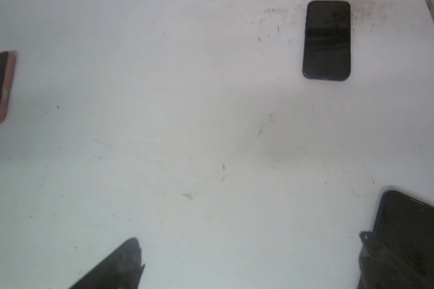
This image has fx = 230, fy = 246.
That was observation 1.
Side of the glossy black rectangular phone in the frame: right.
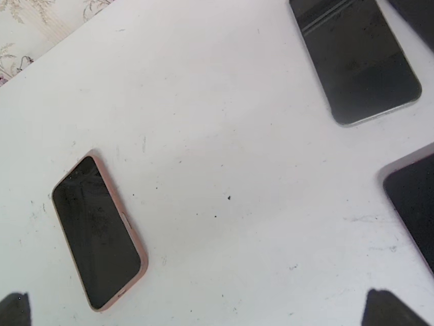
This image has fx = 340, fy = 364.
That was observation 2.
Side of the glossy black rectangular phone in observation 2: left.
